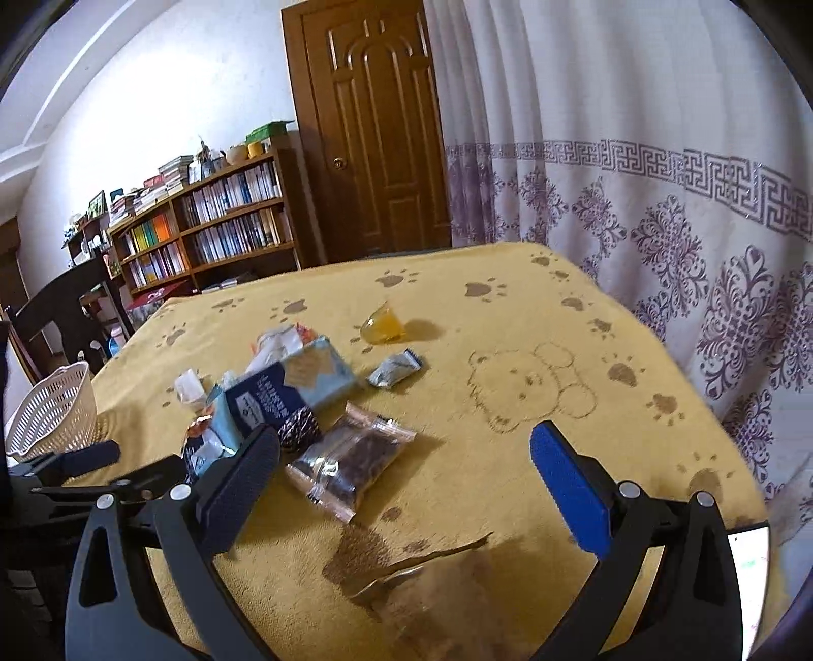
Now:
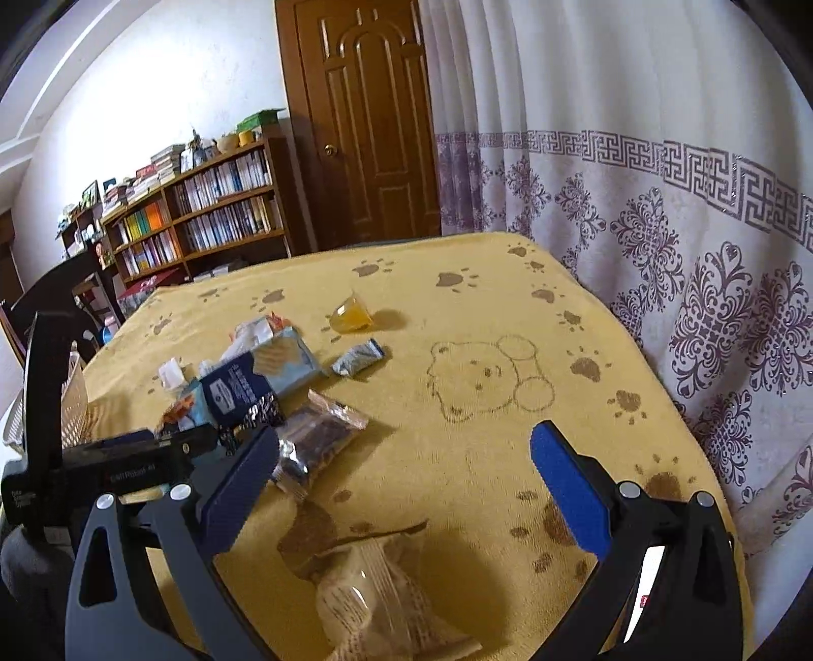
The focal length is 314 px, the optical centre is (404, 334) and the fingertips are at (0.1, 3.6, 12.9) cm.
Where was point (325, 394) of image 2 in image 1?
[364, 407]
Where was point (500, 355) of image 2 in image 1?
[538, 363]
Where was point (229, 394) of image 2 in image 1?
[257, 408]
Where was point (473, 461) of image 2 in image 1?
[526, 471]
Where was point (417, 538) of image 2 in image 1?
[485, 555]
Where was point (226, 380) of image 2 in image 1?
[255, 393]
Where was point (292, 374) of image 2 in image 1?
[326, 386]
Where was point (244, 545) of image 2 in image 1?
[285, 569]
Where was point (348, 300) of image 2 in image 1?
[380, 310]
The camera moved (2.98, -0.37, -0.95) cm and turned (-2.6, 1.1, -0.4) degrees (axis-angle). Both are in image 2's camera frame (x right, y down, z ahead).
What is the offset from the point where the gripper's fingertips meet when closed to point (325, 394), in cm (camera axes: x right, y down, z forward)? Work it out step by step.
In image 1: (364, 407)
Lens distortion: small
Corrected for the turn = (364, 407) rotated by (2.6, -1.1, 0.4) degrees = (358, 392)
Disparity in x = 358 - 325 = 33 px
Pixels from centre = 358 - 404 = -46 px
Depth = (focal length * move right - pixels from centre * move ahead) / disparity = (314 * 2.98 - (-46) * (-0.95)) / 33 = (935.72 - 43.7) / 33 = 892.02 / 33 = 27.0 cm
Right of the camera ~ -7.0 cm
Down from the camera ~ 5.3 cm
Offset = (right, down, depth) - fingertips = (-7.0, 5.3, 27.0) - (0.1, 3.6, 12.9) = (-7.1, 1.7, 14.1) cm
Would closing now pinch that exact spot? no
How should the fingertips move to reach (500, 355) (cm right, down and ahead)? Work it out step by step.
In image 1: (538, 363)
Lens distortion: too large to triangulate
Depth by eye ~ 28.2 cm
Right of the camera ~ 8.9 cm
Down from the camera ~ 2.0 cm
Offset = (right, down, depth) - fingertips = (8.9, 2.0, 28.2) - (0.1, 3.6, 12.9) = (8.8, -1.6, 15.3) cm
Would closing now pinch that exact spot? no
